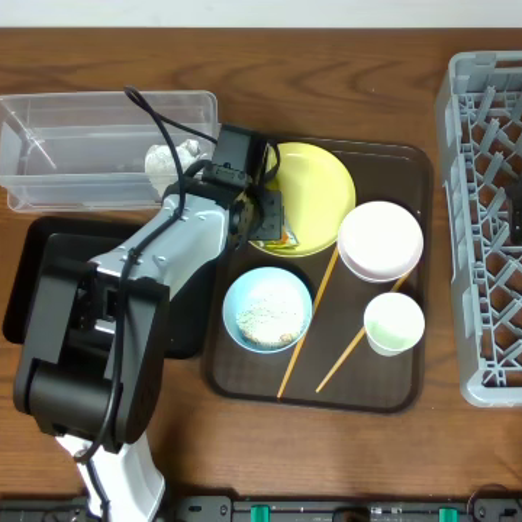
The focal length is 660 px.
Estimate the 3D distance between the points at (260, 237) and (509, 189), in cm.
31.9
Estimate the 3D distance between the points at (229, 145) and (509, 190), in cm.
30.4
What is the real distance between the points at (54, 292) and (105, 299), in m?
0.040
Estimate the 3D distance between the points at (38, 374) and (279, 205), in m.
0.424
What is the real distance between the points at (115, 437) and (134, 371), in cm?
5.3
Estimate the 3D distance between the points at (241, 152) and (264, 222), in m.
0.144
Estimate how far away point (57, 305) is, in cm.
48.6
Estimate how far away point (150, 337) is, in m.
0.481
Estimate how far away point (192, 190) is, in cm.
67.3
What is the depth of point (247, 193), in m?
0.809
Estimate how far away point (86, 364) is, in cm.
49.6
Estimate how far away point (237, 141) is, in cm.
72.8
